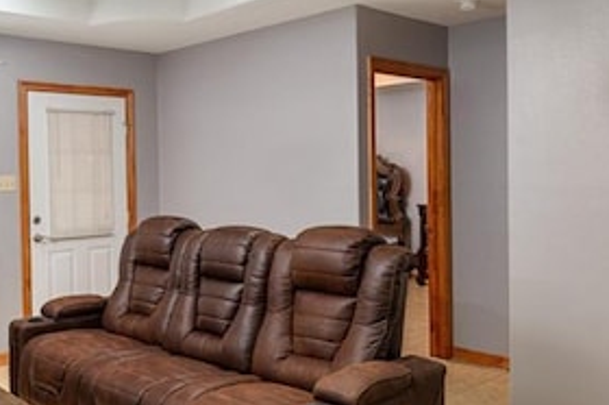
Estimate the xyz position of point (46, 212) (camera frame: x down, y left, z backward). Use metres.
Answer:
(0.08, 2.03, -5.00)

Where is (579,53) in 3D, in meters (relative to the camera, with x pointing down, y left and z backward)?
(-0.75, -1.32, -3.65)

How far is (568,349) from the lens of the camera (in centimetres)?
375

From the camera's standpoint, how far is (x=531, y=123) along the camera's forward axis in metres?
3.81

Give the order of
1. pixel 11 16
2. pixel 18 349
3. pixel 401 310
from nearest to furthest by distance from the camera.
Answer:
pixel 401 310
pixel 18 349
pixel 11 16

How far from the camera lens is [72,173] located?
517 centimetres

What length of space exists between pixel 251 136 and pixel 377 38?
1.15 metres

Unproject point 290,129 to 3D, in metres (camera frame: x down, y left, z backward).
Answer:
(-0.52, 0.12, -4.83)

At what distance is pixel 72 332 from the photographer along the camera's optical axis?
3.57m

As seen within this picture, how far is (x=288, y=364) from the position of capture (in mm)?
2921

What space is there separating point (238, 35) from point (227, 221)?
4.77 feet

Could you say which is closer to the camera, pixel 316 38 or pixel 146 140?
pixel 316 38

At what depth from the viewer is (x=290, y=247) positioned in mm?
3153

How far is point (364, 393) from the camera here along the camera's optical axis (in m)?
2.36

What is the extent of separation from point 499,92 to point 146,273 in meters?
2.83

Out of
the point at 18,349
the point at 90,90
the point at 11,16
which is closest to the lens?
the point at 18,349

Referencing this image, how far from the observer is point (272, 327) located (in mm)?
3053

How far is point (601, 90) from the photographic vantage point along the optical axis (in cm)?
360

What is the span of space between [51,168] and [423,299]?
4.39 m

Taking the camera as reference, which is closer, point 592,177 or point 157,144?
point 592,177

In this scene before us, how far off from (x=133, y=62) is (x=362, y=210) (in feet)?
8.18

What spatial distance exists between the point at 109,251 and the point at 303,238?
286 cm

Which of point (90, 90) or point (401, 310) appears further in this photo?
point (90, 90)
